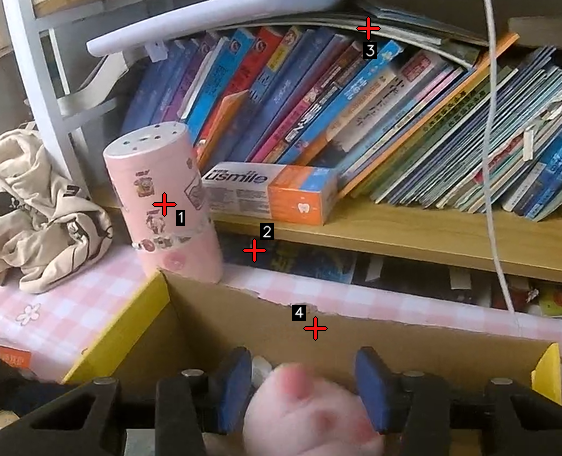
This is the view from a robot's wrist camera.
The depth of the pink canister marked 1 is 35 cm.
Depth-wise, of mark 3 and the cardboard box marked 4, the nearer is the cardboard box marked 4.
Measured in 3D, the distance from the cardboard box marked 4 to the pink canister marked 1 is 19 cm.
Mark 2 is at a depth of 48 cm.
